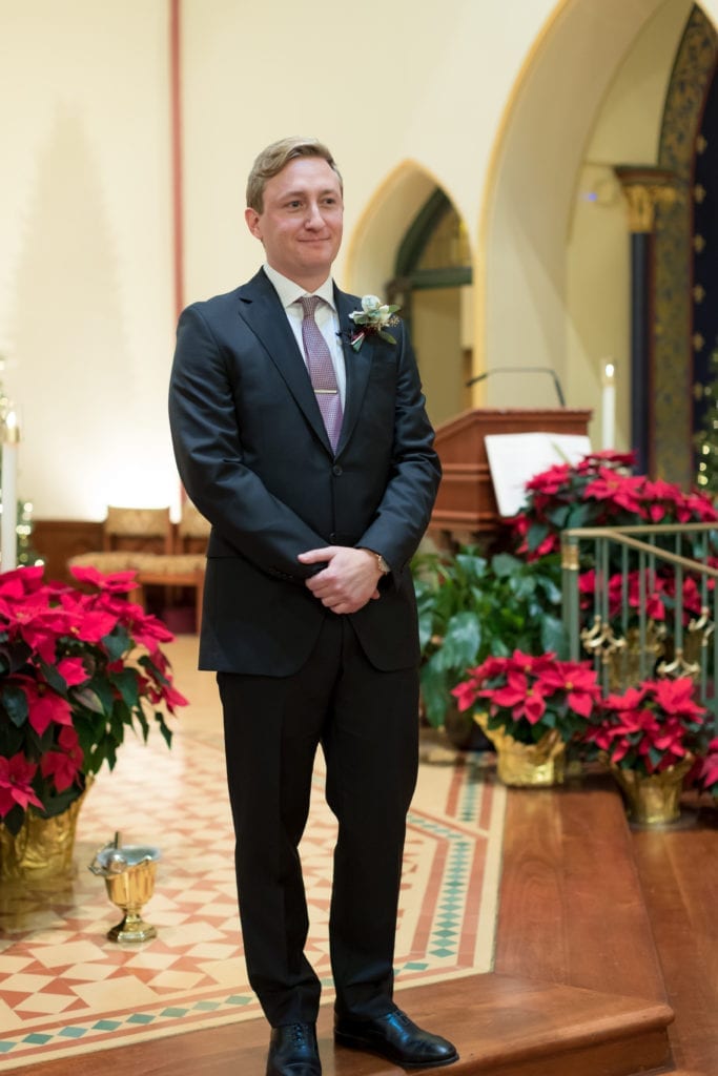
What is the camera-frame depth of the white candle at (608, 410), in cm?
564.5
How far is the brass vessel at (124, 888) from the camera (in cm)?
354.9
